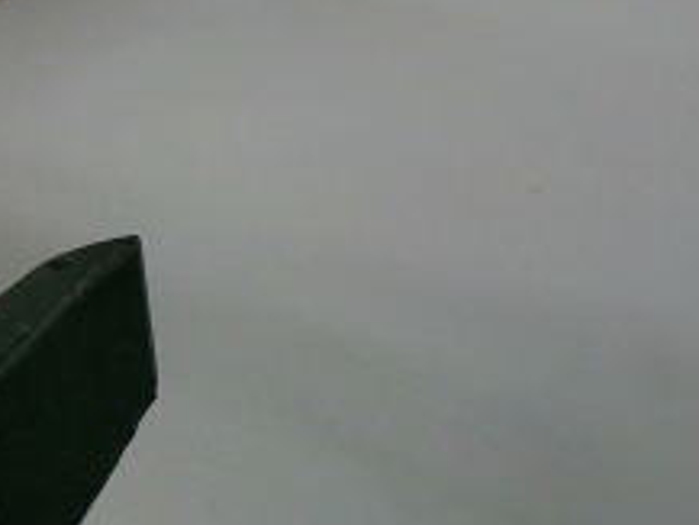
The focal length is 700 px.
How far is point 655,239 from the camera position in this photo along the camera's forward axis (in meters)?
0.204

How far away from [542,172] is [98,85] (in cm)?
19.2

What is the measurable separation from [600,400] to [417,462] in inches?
1.86

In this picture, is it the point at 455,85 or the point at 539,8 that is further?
the point at 539,8

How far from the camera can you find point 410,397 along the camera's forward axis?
0.574 feet

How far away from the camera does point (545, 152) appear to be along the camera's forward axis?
0.785 ft

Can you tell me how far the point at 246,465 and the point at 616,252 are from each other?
11.9cm

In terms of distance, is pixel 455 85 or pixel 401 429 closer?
pixel 401 429

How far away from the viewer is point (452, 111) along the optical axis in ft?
0.864

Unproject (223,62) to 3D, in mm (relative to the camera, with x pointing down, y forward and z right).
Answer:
(-88, 308, -54)

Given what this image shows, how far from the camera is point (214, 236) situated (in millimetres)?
226

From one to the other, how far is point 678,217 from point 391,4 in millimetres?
188

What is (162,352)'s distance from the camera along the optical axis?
19.4 cm

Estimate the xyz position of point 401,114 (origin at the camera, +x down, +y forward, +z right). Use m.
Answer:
(-0.057, 0.266, 0.020)

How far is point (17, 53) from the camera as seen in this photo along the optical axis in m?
0.332

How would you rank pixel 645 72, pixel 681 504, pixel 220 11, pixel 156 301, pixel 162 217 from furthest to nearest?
pixel 220 11
pixel 645 72
pixel 162 217
pixel 156 301
pixel 681 504

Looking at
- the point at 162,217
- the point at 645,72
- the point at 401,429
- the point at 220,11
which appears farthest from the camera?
the point at 220,11

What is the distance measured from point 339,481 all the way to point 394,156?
0.123 m

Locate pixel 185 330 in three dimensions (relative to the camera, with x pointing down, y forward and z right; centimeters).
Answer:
(1.8, 19.9, -4.5)

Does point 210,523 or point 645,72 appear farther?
point 645,72

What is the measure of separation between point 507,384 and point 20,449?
4.96 inches

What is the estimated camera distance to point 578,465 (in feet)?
0.514

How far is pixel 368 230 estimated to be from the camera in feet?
0.724
